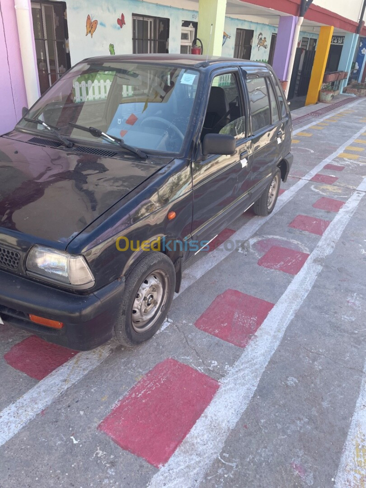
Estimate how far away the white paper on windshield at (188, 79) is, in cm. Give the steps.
Edges: (181, 78), (194, 80)
True size ≈ 10.9 cm
Apparent size = √((194 - 181)² + (80 - 78)²) = 13 px
Focal length ≈ 380 px
Distance = focal length · true size / apparent size = 380 · 10.9 / 13 = 318.6 cm
